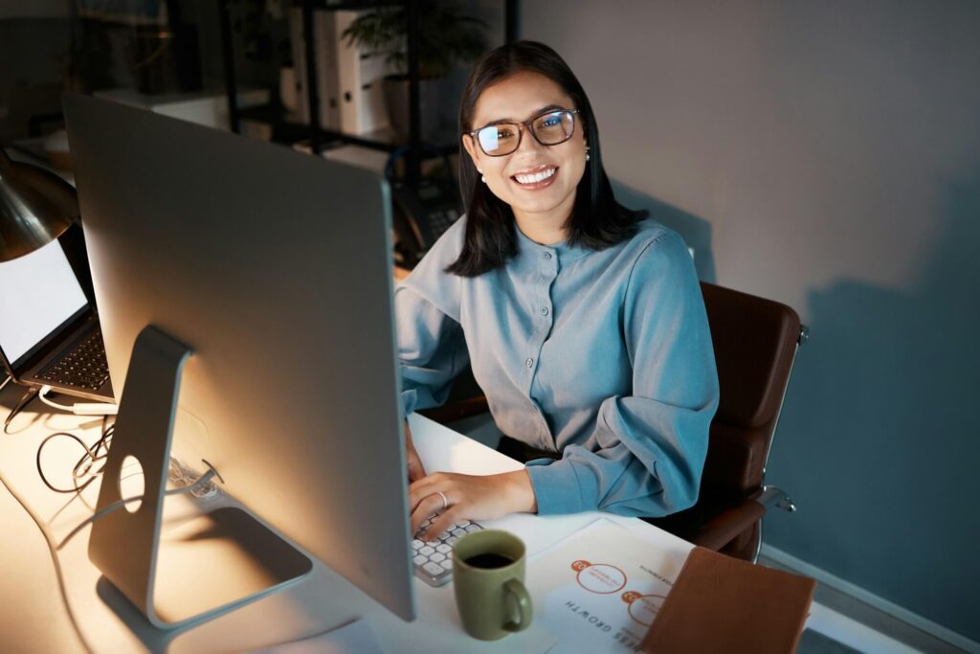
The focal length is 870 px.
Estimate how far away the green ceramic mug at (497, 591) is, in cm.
90.3
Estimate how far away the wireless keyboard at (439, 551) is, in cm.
106.5
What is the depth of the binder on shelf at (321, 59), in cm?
263.9
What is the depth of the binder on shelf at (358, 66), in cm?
259.8
